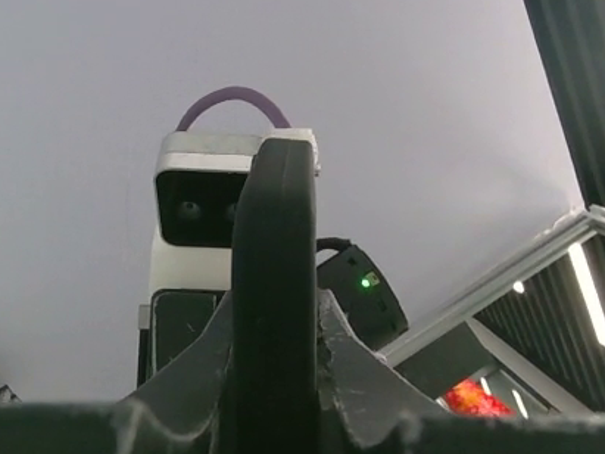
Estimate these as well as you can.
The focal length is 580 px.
Pixel <404, 236> sits 0.903 m from the camera.
The range from the camera to pixel <433, 444> is 0.033 m.
Between pixel <44, 202> and pixel <604, 106>, the one that comes first in depth is pixel <44, 202>.
From the lens, pixel <546, 235> is about 0.985 m away.
